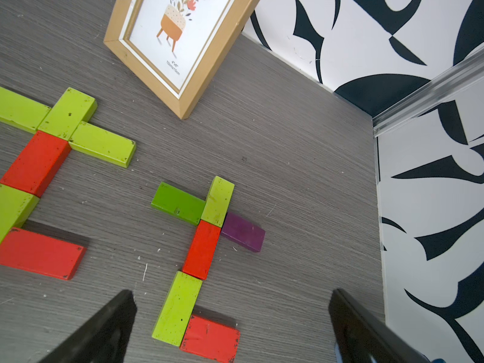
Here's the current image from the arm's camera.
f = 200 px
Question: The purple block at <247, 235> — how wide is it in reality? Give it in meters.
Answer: ~0.031 meters

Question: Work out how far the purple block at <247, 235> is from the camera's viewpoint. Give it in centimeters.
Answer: ~26.6 centimeters

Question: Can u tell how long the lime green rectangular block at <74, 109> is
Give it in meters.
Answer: ~0.057 meters

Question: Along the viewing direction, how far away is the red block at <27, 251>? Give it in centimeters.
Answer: ~18.2 centimeters

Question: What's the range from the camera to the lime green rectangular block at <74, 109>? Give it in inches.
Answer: ~9.1 inches

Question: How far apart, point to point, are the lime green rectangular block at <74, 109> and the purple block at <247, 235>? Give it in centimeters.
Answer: ~24.7 centimeters

